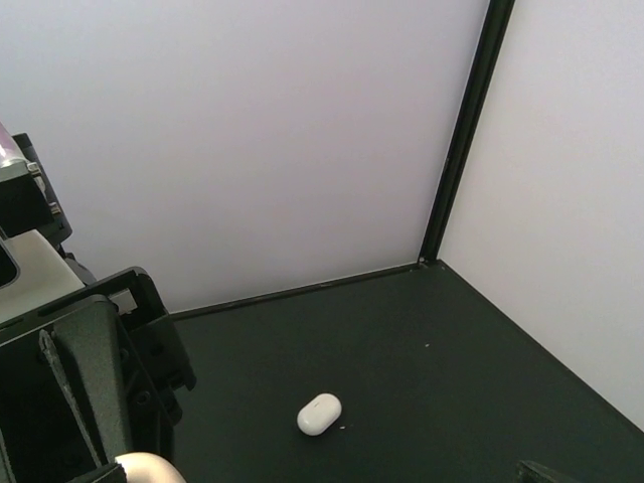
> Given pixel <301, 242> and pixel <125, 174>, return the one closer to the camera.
pixel <125, 174>
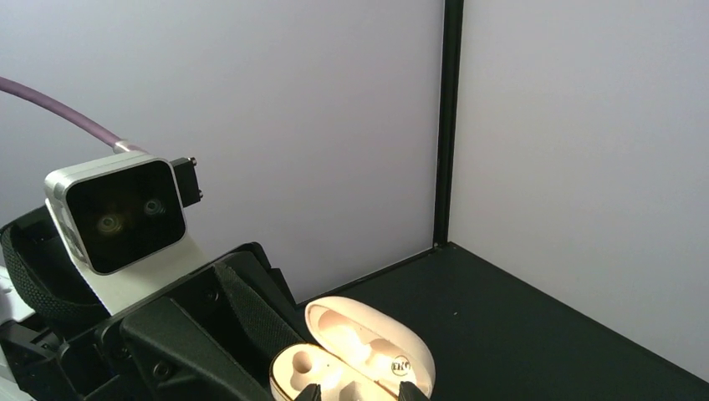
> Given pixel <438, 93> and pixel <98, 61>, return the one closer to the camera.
pixel <98, 61>
